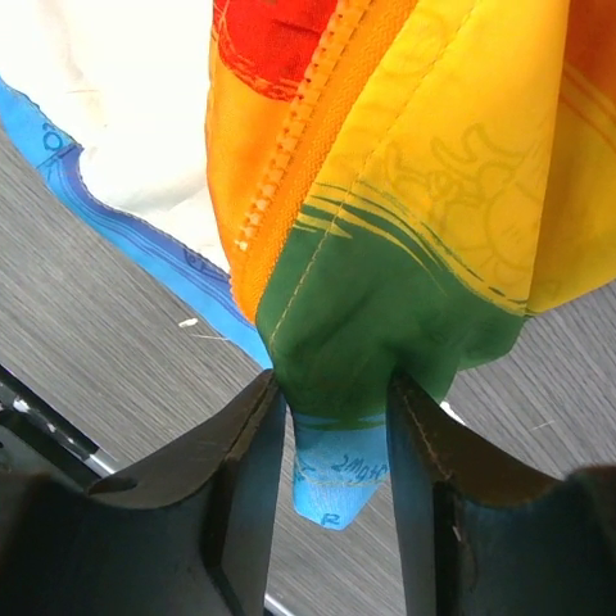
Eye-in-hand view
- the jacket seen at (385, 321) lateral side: right
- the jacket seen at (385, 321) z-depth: 0.117 m
